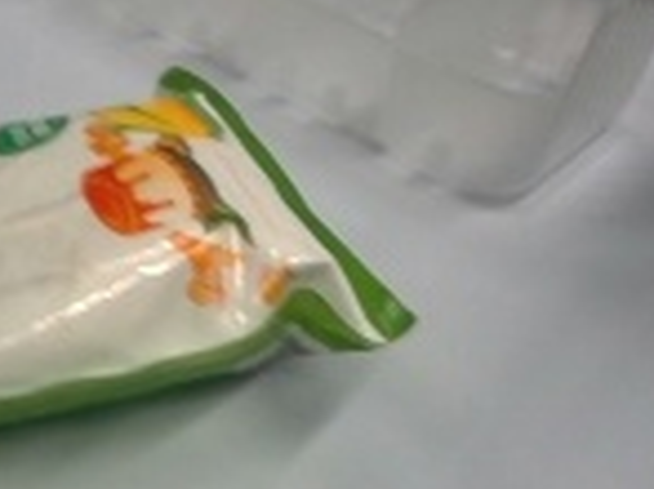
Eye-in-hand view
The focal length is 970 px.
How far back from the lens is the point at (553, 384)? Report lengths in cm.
Approximately 29.9 cm.
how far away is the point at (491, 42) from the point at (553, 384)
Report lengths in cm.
~17.9 cm
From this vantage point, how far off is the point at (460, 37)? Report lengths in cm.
39.6 cm or so.
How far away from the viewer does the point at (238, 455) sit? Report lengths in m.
The camera is 0.255 m from the point at (238, 455).
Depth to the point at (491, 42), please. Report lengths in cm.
About 42.2 cm.
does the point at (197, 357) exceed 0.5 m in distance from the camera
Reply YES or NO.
NO
